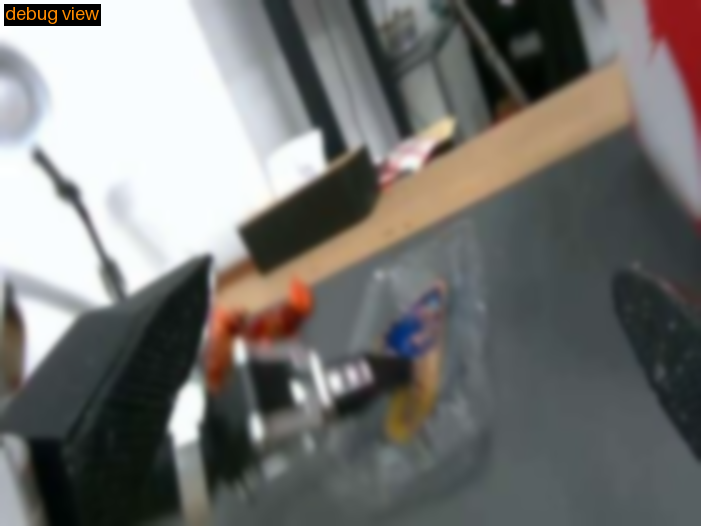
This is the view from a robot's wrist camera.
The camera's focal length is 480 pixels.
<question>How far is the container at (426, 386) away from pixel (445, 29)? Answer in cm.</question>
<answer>205.4</answer>
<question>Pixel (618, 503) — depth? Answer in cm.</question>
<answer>21.2</answer>
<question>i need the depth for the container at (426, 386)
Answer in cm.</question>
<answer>34.5</answer>
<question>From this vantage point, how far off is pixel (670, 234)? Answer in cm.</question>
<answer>32.6</answer>
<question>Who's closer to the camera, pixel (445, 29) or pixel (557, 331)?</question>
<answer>pixel (557, 331)</answer>
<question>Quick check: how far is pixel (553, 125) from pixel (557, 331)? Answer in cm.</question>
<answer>38.1</answer>
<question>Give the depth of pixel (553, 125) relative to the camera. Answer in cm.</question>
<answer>63.2</answer>
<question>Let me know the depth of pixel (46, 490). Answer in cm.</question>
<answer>7.4</answer>
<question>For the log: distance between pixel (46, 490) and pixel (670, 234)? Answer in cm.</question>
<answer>37.0</answer>
